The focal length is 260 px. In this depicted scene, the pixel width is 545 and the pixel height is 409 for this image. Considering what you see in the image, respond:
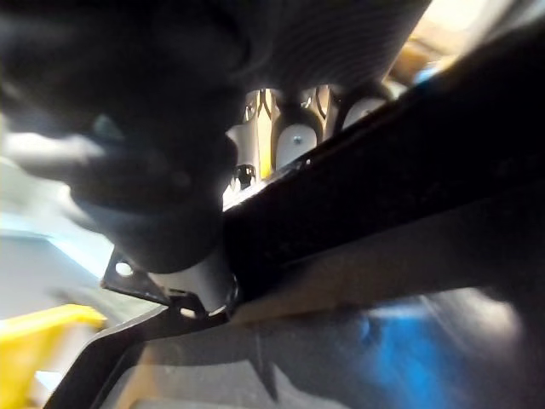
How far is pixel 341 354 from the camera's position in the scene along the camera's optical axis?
8.5 centimetres

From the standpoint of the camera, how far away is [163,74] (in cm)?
4.3

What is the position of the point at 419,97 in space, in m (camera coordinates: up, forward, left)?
(0.033, 0.071, -0.043)

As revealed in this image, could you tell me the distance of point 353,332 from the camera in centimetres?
8.6

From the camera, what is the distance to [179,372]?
0.170 metres

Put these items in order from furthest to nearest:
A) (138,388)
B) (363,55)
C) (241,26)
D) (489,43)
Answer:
(138,388) → (363,55) → (489,43) → (241,26)

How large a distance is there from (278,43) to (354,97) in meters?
0.049

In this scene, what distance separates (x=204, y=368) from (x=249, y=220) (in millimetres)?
70

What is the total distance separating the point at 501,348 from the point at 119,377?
249 mm

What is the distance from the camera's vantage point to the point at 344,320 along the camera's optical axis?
90mm

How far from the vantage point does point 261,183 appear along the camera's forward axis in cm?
9.5

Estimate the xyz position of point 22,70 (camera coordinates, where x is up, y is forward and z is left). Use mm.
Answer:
(22, 38, 37)

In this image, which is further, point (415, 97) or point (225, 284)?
point (225, 284)

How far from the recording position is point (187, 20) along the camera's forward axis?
0.039 meters

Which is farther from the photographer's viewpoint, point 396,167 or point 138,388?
point 138,388

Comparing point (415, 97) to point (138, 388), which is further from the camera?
point (138, 388)

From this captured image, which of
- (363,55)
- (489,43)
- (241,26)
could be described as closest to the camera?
(241,26)

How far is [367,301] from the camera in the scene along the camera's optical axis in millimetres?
89

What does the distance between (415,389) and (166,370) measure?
0.165m

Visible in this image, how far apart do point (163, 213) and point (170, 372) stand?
0.524ft

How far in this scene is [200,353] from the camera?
0.392ft

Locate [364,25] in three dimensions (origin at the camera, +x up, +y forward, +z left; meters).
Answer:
(0.056, 0.076, -0.029)

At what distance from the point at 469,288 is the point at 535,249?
0.020 m
